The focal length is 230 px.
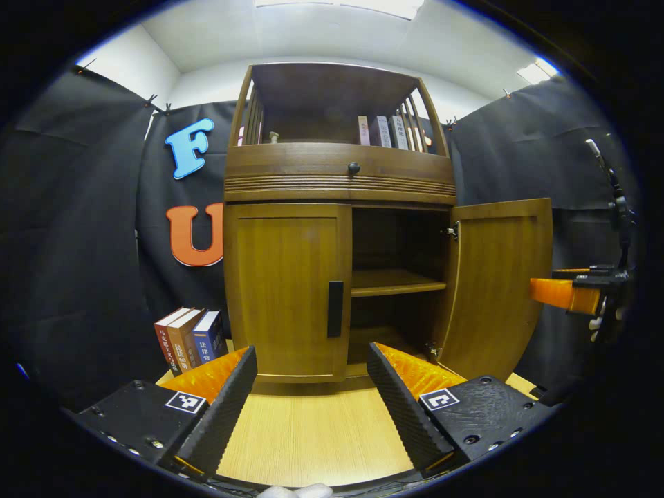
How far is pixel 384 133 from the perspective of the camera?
0.638 metres

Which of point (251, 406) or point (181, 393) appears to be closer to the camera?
point (181, 393)

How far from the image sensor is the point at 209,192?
0.791m

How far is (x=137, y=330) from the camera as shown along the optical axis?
59.2cm

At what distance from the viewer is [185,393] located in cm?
6.3

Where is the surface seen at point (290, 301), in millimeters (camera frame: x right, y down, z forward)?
(-87, 126, 445)

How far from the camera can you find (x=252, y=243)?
420 mm

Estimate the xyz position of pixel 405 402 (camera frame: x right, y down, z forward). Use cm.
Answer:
(3.6, 8.0, 7.6)

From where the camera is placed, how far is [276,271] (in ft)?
1.424

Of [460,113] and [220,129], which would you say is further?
[460,113]

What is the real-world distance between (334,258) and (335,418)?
0.465m

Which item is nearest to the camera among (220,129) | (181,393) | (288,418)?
(181,393)

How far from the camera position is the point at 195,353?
449mm

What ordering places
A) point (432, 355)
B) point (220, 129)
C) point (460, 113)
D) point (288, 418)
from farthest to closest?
1. point (460, 113)
2. point (220, 129)
3. point (432, 355)
4. point (288, 418)

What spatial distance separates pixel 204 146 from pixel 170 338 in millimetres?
866

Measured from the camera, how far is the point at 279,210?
0.422 metres

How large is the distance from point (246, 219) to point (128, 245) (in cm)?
67.2

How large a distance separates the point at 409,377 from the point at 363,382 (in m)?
0.608

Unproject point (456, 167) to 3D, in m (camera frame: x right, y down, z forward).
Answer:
(0.698, -0.510, 1.017)

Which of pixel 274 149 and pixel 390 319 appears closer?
pixel 274 149

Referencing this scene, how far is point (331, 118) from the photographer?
2.425 ft

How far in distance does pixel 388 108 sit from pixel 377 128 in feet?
0.471

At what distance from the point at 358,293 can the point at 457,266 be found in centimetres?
25.2
